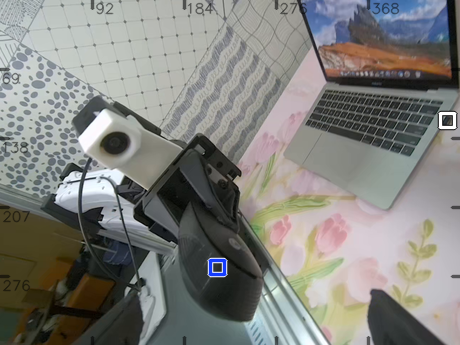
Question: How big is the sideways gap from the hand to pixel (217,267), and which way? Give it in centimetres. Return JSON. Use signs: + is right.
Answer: {"right_cm": -2.1}

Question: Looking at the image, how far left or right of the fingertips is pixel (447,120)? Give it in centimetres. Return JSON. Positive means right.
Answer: {"right_cm": 30.2}

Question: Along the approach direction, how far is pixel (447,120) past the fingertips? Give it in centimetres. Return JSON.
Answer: {"value_cm": 30.9}

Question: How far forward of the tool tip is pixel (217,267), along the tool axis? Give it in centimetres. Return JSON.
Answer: {"value_cm": 3.3}

